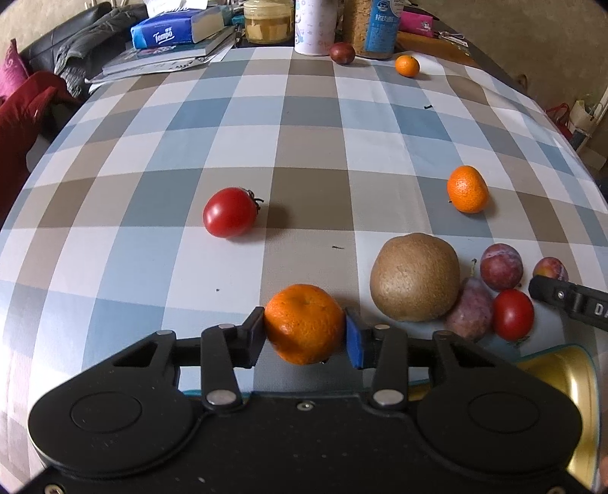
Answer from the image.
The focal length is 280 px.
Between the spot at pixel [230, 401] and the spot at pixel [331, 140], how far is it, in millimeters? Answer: That's roughly 251 millimeters.
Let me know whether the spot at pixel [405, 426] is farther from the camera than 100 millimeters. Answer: No.
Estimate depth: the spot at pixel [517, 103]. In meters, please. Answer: It's about 0.376 meters away.
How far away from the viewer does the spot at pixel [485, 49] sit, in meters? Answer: It's 1.125 meters away.
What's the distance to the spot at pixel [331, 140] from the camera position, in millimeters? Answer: It's roughly 261 millimeters from the lens.
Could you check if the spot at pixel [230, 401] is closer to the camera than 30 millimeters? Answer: No.
